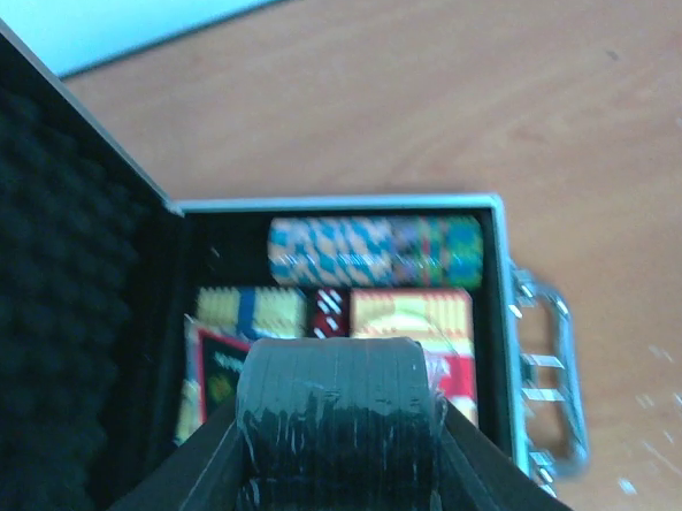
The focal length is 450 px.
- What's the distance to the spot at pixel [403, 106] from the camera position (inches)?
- 13.2 inches.
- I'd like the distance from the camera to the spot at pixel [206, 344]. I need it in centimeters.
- 25.8 centimeters.
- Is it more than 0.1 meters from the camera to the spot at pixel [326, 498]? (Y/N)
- N.
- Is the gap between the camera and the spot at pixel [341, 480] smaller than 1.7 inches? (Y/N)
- N.
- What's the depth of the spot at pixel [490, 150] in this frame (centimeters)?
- 31.4 centimeters.
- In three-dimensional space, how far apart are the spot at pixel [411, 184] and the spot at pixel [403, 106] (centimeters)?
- 6.6 centimeters.
